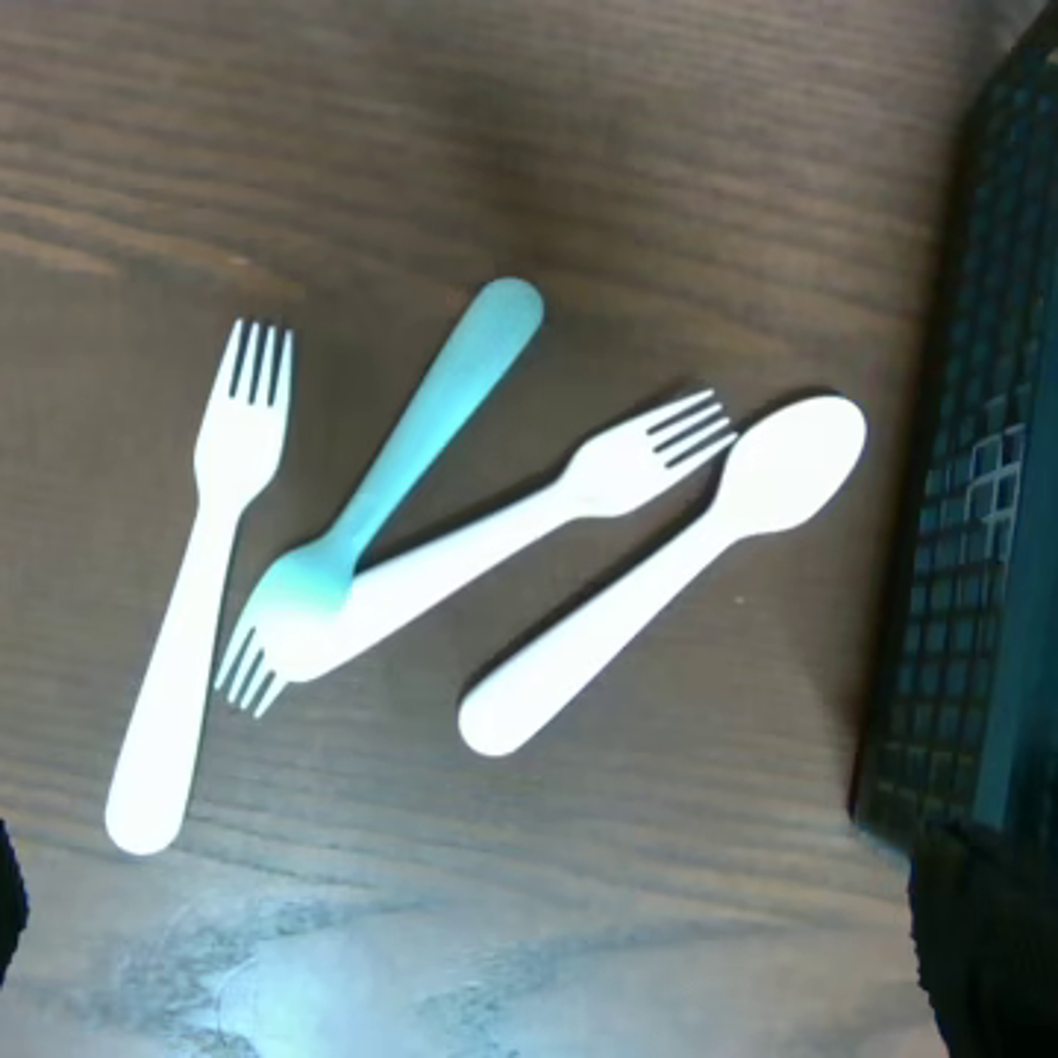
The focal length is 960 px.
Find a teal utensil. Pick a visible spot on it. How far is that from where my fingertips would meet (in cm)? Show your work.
Where the fingertips would meet: at (442, 868), depth ≈ 9.5 cm
Teal utensil: at (301, 598), depth ≈ 28.8 cm
Ahead = object depth - fingertip depth = 28.8 - 9.5 = 19.3 cm
Right of the fingertips ≈ -4.5 cm
Down from the fingertips ≈ -1.3 cm
Straight-line distance = √(ahead² + right² + down²) = √(19.3² + (-4.5)² + (-1.3)²) = 19.9 cm
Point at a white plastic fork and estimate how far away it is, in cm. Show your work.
Location: (248, 412)
Edges: (137, 854), (270, 327)
Size in pixels = √((270 - 137)² + (854 - 327)²) = 544 px
Physical size ≈ 16.6 cm
Depth = focal length × physical size / size in pixels = 960 × 16.6 / 544 = 29.3 cm
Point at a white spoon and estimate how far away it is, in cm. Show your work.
Location: (794, 451)
Edges: (484, 752), (853, 403)
Size in pixels = √((853 - 484)² + (752 - 403)²) = 508 px
Physical size ≈ 16.3 cm
Depth = focal length × physical size / size in pixels = 960 × 16.3 / 508 = 30.8 cm
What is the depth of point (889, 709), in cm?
29.1
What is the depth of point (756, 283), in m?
0.32
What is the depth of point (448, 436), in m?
0.30
